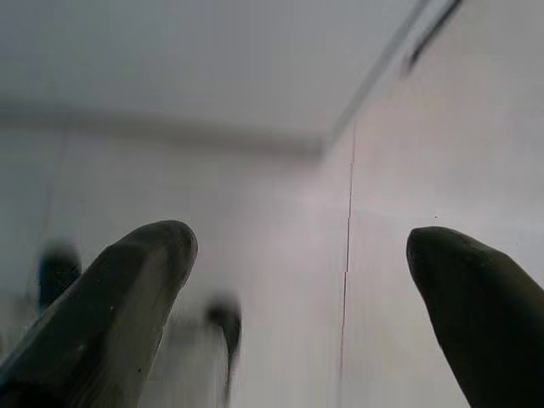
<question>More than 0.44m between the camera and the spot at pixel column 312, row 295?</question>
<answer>Yes.</answer>
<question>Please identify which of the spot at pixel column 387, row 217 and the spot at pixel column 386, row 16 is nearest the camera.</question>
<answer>The spot at pixel column 386, row 16 is the nearer one.</answer>
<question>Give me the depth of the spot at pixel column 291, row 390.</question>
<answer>0.596m.</answer>
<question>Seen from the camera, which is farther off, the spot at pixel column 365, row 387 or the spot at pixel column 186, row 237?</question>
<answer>That's the spot at pixel column 365, row 387.</answer>
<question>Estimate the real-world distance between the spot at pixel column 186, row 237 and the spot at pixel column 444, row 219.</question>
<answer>Straight line: 0.651m.</answer>
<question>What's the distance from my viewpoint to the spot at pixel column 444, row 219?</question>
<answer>Roughly 0.648m.</answer>
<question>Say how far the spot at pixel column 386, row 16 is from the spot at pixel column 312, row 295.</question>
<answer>Just about 0.457m.</answer>
